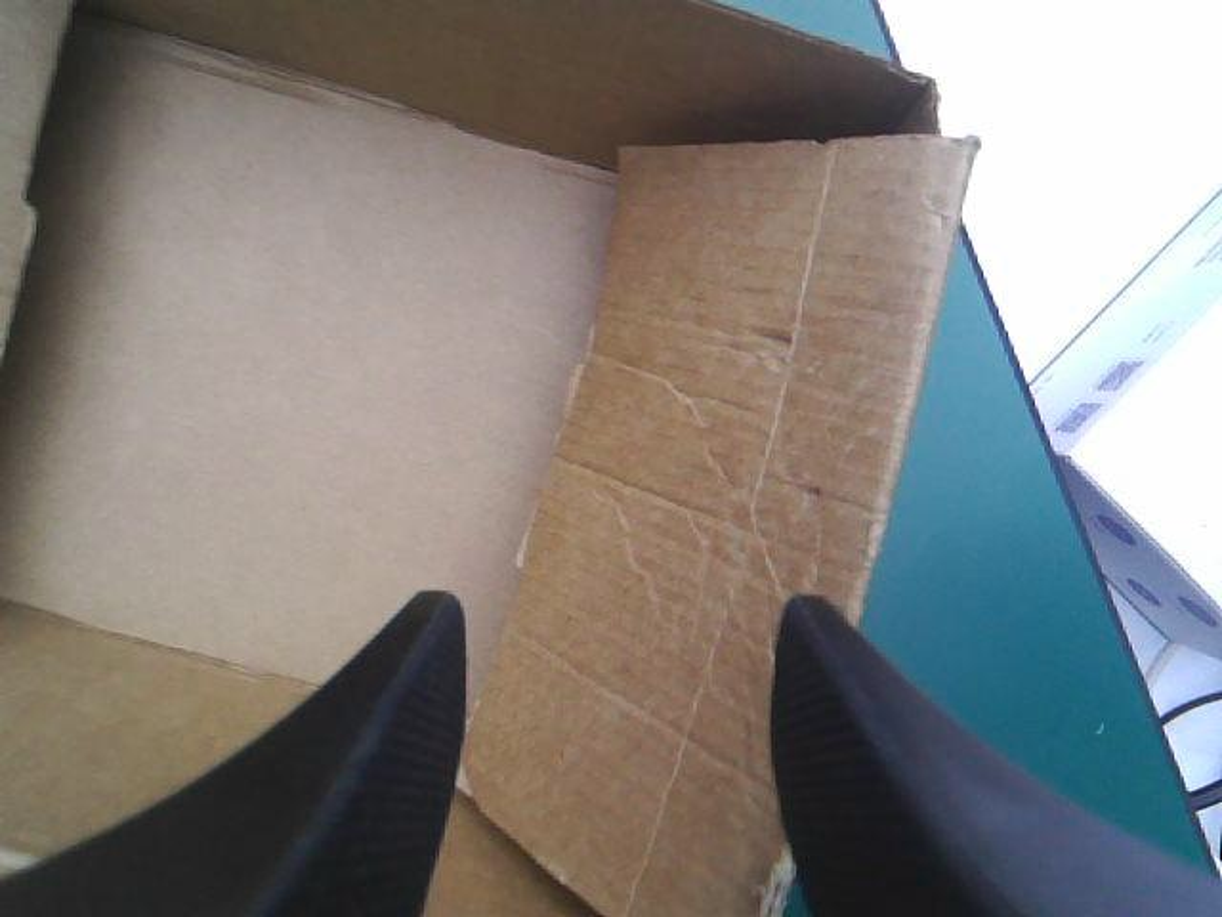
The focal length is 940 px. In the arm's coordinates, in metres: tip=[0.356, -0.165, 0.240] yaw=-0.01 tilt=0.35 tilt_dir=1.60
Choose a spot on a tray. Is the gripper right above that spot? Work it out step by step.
Tray: pixel (289, 344)
Spot straight below the gripper: (618, 511)
Offset right in the picture ≈ -0.102 m
Offset up in the picture ≈ 0.049 m
Picture right, in the arm's axes = (cos(yaw), sin(yaw)) = (cos(-0.01), sin(-0.01)) = (1.000, -0.010)
Picture up, in the arm's axes = (-sin(yaw), cos(yaw)) = (0.010, 1.000)
Move = offset right * picture right + offset up * picture up = -0.102 * (1.000, -0.010) + 0.049 * (0.010, 1.000) = (-0.102, 0.050) m
Target = tip + move = (0.356, -0.165) + (-0.102, 0.050) = (0.254, -0.115) m
Length of the move = sqrt((-0.102)^2 + 0.050^2) = 0.114 m
Lined up (within 0.02 m)? 0.114 >= 0.02, so no
